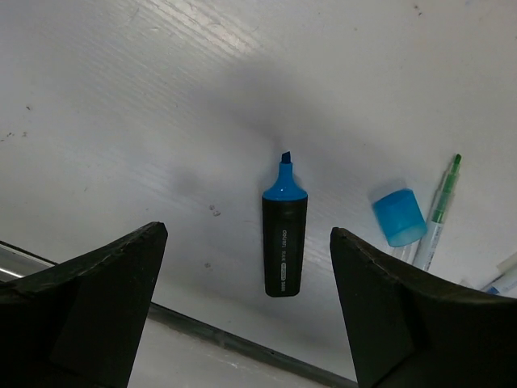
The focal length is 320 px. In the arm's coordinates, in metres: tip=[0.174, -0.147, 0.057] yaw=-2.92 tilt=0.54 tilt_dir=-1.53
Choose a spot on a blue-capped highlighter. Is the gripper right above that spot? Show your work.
Blue-capped highlighter: at (284, 202)
Going straight down, the gripper lands at: (240, 194)
Error right in the picture ~ 0.025 m
Error up in the picture ~ 0.001 m
Picture right, in the arm's axes = (cos(yaw), sin(yaw)) = (cos(-2.92), sin(-2.92)) = (-0.976, -0.220)
Picture up, in the arm's axes = (-sin(yaw), cos(yaw)) = (0.220, -0.976)
Move = error right * picture right + error up * picture up = 0.025 * (-0.976, -0.220) + 0.001 * (0.220, -0.976) = (-0.024, -0.006) m
Goal = tip + move = (0.174, -0.147) + (-0.024, -0.006) = (0.150, -0.153) m
Length of the move = sqrt((-0.024)**2 + (-0.006)**2) = 0.025 m
Lined up (within 0.02 m)? 0.025 >= 0.02, so no
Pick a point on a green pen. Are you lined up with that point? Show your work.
Green pen: at (428, 244)
Going straight down, the gripper lands at: (240, 194)
Error right in the picture ~ 0.126 m
Error up in the picture ~ -0.037 m
Picture right, in the arm's axes = (cos(yaw), sin(yaw)) = (cos(-2.92), sin(-2.92)) = (-0.976, -0.220)
Picture up, in the arm's axes = (-sin(yaw), cos(yaw)) = (0.220, -0.976)
Move = error right * picture right + error up * picture up = 0.126 * (-0.976, -0.220) + (-0.037) * (0.220, -0.976) = (-0.131, 0.008) m
Goal = tip + move = (0.174, -0.147) + (-0.131, 0.008) = (0.043, -0.139) m
Length of the move = sqrt((-0.131)**2 + 0.008**2) = 0.131 m
Lined up (within 0.02 m)? 0.131 >= 0.02, so no
